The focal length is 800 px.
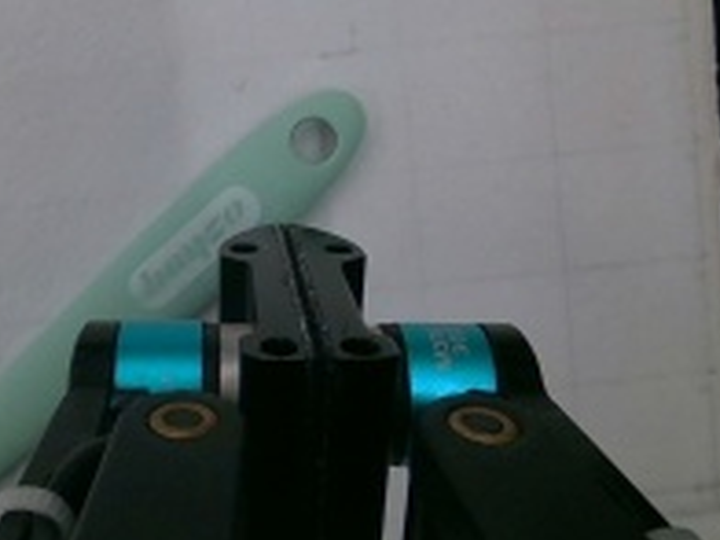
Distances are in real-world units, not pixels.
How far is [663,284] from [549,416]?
77 mm

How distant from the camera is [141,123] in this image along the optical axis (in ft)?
0.411

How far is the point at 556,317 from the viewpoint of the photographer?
14.1 cm

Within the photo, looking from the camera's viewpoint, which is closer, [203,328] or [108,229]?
[203,328]

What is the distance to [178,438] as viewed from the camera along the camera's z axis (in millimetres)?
64

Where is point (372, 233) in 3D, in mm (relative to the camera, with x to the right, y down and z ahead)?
(2, -6, 134)

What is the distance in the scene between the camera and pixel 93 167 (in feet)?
0.409

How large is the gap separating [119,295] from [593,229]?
0.079 meters

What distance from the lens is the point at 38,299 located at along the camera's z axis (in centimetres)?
12.5

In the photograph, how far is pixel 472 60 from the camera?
134 mm

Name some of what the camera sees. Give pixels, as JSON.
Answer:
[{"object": "cream blade", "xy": [159, 314]}]

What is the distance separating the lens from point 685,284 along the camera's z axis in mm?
145

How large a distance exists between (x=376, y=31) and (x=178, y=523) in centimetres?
9.5

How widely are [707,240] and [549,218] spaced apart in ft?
0.088

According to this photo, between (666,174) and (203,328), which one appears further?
(666,174)

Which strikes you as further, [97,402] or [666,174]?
[666,174]

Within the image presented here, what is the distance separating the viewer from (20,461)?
124mm

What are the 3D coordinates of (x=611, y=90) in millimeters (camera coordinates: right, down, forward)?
(40, -29, 139)
